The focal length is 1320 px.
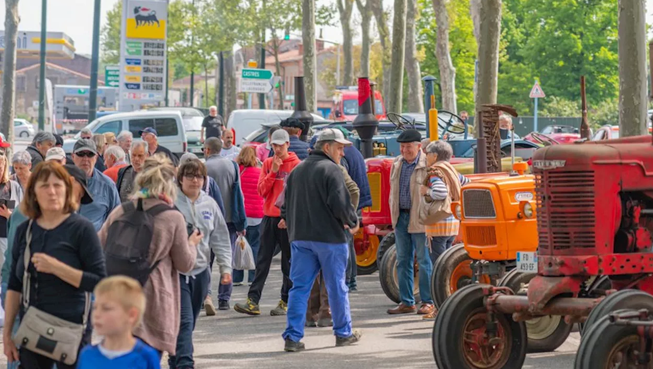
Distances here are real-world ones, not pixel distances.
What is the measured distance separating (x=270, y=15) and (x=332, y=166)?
194 ft

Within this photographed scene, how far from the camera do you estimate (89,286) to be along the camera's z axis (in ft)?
21.8

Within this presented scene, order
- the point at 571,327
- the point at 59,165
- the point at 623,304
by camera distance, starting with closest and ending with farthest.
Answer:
the point at 59,165 < the point at 623,304 < the point at 571,327

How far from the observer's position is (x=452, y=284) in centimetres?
1221

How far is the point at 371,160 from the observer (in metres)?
16.5

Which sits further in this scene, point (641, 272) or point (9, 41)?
point (9, 41)

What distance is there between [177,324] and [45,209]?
53.4 inches

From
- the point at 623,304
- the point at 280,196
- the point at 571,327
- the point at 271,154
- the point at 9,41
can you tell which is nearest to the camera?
the point at 623,304

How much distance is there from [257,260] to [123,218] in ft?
18.4

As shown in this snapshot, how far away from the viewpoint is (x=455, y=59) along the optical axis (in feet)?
233

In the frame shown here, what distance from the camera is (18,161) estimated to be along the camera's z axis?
11.5 m

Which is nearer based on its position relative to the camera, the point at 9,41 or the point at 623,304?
the point at 623,304

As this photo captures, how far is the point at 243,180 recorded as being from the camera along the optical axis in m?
14.9

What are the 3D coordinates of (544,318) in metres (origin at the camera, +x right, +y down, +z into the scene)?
(1.73, 1.06, 10.48)

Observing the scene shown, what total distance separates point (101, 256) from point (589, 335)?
116 inches

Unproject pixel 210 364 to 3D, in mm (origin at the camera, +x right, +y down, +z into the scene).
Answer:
(-891, 1376, 10131)

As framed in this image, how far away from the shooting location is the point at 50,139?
14.4 metres

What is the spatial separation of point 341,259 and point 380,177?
5.59m

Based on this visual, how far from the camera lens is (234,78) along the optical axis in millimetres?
79628

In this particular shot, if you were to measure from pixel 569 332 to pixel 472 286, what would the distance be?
2.11 m

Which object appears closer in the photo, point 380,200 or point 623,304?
point 623,304

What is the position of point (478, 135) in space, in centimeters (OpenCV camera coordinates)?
(157, -51, 1365)

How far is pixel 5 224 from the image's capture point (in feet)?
35.6
